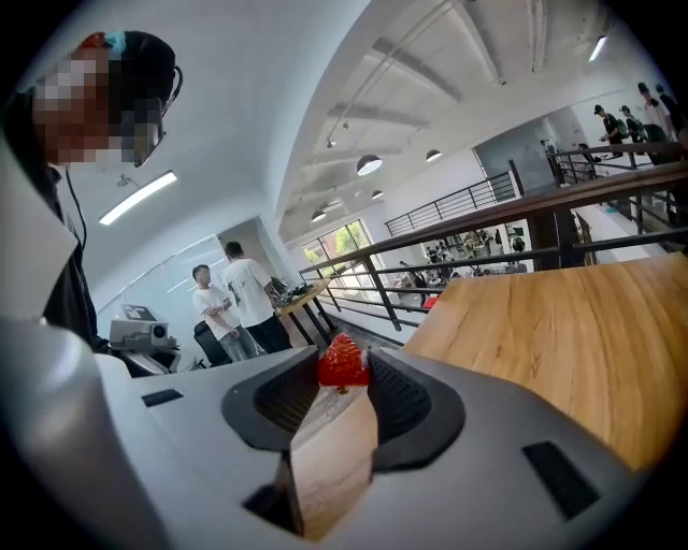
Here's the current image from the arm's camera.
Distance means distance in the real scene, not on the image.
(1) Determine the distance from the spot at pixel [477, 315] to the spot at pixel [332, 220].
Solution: Approx. 549 cm.
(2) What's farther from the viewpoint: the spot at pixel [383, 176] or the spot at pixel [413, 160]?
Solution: The spot at pixel [383, 176].
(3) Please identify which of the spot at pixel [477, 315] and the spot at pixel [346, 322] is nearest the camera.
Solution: The spot at pixel [477, 315].
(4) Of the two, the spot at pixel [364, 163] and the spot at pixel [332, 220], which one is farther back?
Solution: The spot at pixel [332, 220].
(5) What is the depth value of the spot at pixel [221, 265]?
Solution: Approx. 237 cm.
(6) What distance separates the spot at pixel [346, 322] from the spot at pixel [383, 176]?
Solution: Approx. 497 cm.
